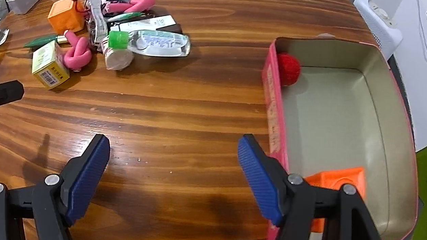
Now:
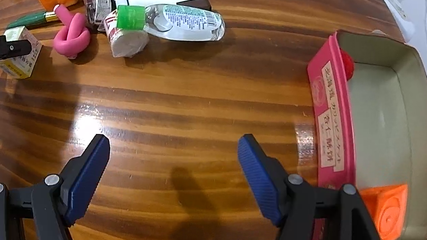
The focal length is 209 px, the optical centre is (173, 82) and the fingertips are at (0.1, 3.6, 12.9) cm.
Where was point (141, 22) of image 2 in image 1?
[125, 43]
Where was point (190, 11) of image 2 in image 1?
[161, 34]
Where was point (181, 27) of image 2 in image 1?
[155, 46]
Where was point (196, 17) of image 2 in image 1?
[166, 38]
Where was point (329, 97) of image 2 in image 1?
[271, 93]
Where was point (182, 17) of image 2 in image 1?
[154, 39]
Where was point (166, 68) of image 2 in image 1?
[146, 77]
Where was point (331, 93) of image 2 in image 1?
[271, 90]
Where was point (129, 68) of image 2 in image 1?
[118, 78]
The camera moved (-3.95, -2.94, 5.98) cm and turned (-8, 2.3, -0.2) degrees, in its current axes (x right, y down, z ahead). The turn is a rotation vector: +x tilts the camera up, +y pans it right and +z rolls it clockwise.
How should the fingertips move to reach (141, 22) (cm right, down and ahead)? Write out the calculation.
Match in image 1: (125, 43)
Lens distortion: small
With the camera's turn undone = (125, 43) rotated by (8, -2.3, 0.2) degrees = (114, 11)
Disparity in x = 114 - 141 = -27 px
Pixels from centre = 114 - 173 = -59 px
Depth = (focal length * move right - pixels from centre * move ahead) / disparity = (209 * (-3.95) - (-59) * 5.98) / (-27) = (-825.55 - (-352.82)) / (-27) = -472.73 / (-27) = 17.5 cm
Right of the camera = (x - centre x) * depth / focal length = (141 - 173) * 17.5 / 209 = -2.7 cm
Down from the camera = (y - centre y) * depth / focal length = (22 - 82) * 17.5 / 209 = -5.0 cm
From the fingertips = (right, down, depth) - fingertips = (-2.7, -5.0, 17.5) - (0.1, 3.6, 12.9) = (-2.8, -8.6, 4.6) cm
If I closed now, would that point be between the fingertips? no
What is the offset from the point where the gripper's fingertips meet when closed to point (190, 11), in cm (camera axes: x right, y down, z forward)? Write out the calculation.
Match in image 1: (161, 34)
Lens distortion: small
With the camera's turn undone = (161, 34) rotated by (8, -2.3, 0.2) degrees = (152, 2)
Disparity in x = 152 - 190 = -38 px
Pixels from centre = 152 - 173 = -21 px
Depth = (focal length * move right - pixels from centre * move ahead) / disparity = (209 * (-3.95) - (-21) * 5.98) / (-38) = (-825.55 - (-125.58)) / (-38) = -699.97 / (-38) = 18.4 cm
Right of the camera: about 1.6 cm
Down from the camera: about -6.5 cm
From the fingertips = (right, down, depth) - fingertips = (1.6, -6.5, 18.4) - (0.1, 3.6, 12.9) = (1.5, -10.1, 5.5) cm
If I closed now, would that point be between the fingertips? no
